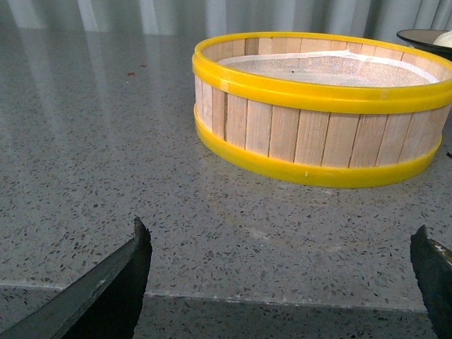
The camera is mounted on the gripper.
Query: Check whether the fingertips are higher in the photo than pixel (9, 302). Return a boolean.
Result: true
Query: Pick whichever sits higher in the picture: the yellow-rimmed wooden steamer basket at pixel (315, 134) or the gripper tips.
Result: the yellow-rimmed wooden steamer basket at pixel (315, 134)
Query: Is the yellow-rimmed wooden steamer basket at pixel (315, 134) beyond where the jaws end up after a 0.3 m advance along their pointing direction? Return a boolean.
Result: false
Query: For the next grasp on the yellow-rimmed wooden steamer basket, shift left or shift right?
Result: right
